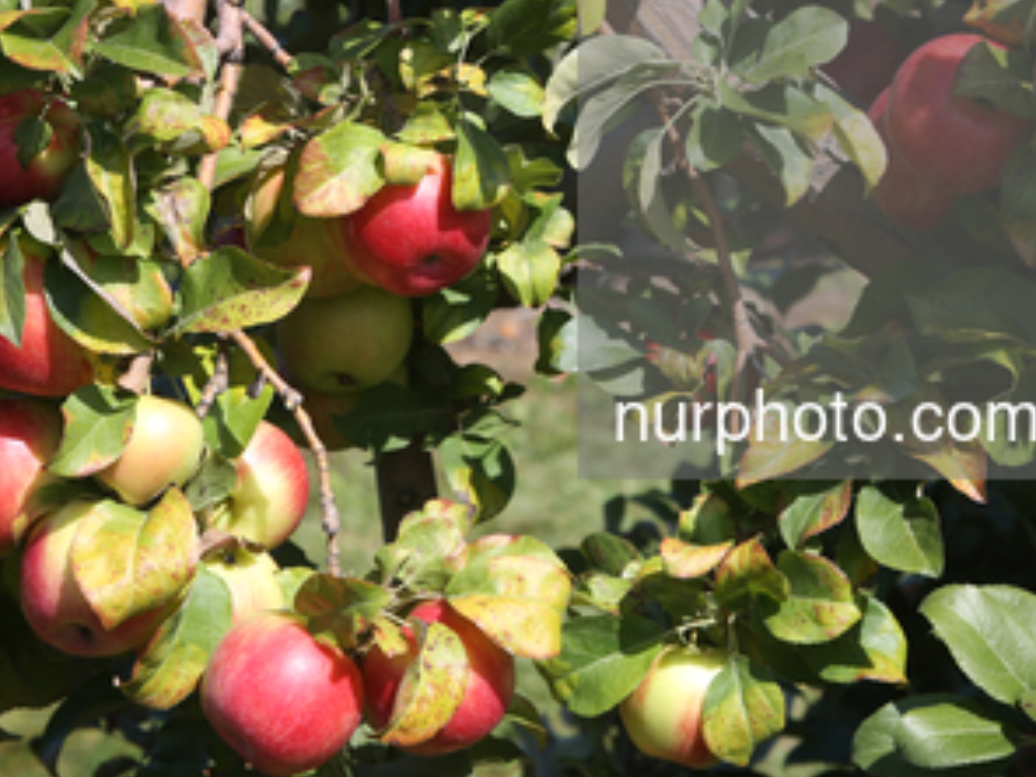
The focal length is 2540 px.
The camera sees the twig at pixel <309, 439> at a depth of 0.98 m.
